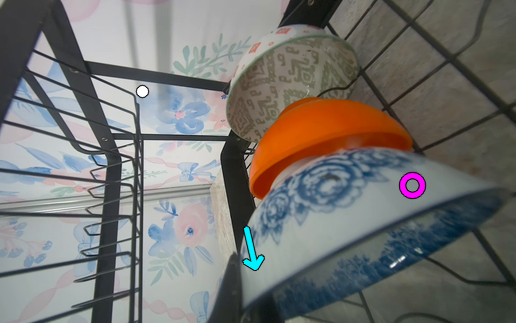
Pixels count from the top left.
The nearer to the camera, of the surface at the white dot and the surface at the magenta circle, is the surface at the magenta circle.
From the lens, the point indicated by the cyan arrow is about 6.7cm away.
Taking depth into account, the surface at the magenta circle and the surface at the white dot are 36.0cm apart.
